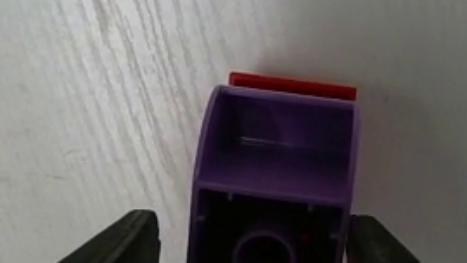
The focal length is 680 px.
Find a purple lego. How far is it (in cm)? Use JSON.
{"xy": [267, 251], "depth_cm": 14.3}
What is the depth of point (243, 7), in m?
0.187
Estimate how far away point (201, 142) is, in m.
0.136
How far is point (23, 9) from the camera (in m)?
0.193
